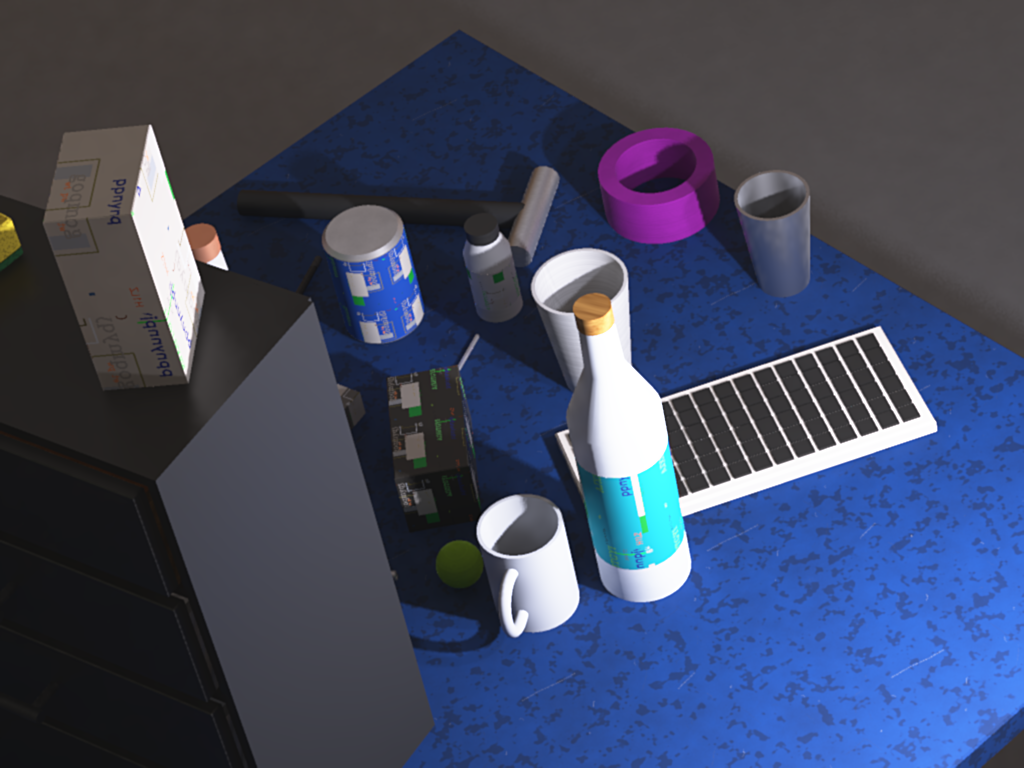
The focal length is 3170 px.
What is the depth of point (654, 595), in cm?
259.8
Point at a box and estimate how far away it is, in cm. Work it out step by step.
Position in the image: (125, 257)
Opposite edges: (83, 131), (164, 384)
Apparent size = sqrt((164 - 83)**2 + (384 - 131)**2) = 266 px
Physical size ~ 18.3 cm
Distance from the camera = focal length * physical size / apparent size = 3170 * 18.3 / 266 = 218.1 cm
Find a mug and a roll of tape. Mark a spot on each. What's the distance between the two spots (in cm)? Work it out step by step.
Mug: pixel (528, 564), depth ~ 254.2 cm
Roll of tape: pixel (665, 207), depth ~ 287.9 cm
Difference across the image ~ 33.1 cm
Depth difference = 287.9 - 254.2 = 33.7 cm
Total distance = sqrt(difference across the image**2 + depth difference**2) = sqrt(33.1**2 + 33.7**2) = 47.2 cm
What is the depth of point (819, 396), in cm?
271.3
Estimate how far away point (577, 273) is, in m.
2.76
